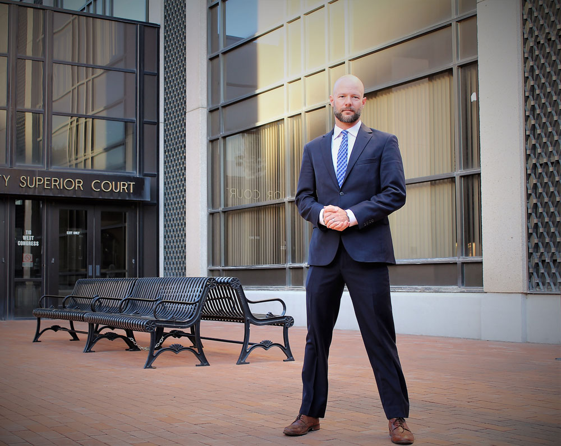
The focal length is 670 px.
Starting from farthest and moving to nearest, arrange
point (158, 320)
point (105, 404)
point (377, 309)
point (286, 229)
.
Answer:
point (286, 229)
point (158, 320)
point (105, 404)
point (377, 309)

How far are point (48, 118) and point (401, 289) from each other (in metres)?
10.3

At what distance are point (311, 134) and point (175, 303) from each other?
6483mm

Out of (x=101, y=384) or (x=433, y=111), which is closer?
(x=101, y=384)

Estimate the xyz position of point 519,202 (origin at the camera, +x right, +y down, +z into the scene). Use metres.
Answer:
(3.36, -0.28, 9.46)

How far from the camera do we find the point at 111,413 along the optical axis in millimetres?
4848

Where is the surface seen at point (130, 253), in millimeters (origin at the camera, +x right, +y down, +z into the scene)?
(-4022, 827, 18031)

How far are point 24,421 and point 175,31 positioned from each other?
15.4 m

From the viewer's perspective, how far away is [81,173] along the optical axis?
1689 cm

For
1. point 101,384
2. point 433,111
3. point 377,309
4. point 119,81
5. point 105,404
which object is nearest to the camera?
point 377,309

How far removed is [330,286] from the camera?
4.02 metres

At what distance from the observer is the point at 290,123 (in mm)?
14477

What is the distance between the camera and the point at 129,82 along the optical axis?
719 inches

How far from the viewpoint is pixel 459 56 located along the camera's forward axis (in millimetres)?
10727

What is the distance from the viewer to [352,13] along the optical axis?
12.9m

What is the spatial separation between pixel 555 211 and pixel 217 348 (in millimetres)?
5065

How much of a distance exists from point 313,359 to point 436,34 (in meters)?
8.45

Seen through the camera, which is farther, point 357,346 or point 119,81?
point 119,81

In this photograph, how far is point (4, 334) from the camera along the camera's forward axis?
12.3 metres

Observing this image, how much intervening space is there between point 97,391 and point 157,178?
13.0m

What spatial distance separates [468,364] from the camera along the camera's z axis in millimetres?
7449

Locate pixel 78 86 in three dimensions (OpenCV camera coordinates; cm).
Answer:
(-525, -354, 1745)

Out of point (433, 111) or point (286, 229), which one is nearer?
point (433, 111)
